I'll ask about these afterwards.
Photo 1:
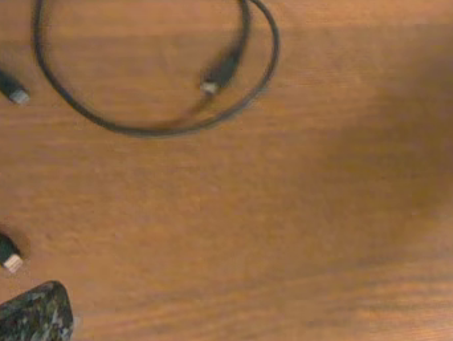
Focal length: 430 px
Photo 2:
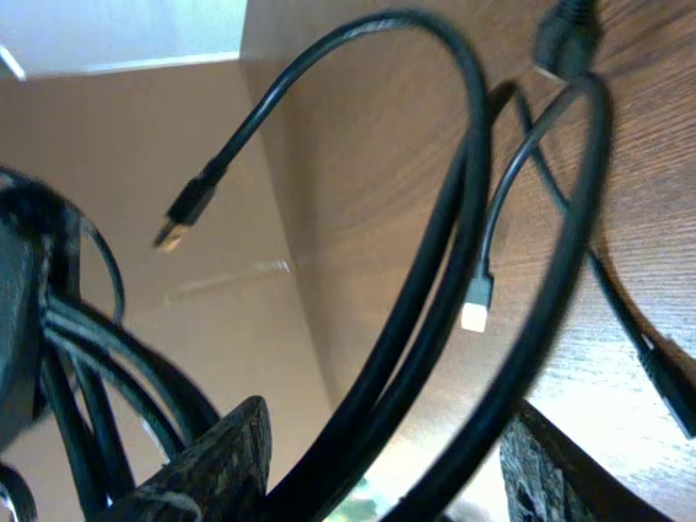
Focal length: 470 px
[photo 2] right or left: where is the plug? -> Right
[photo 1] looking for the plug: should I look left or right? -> Left
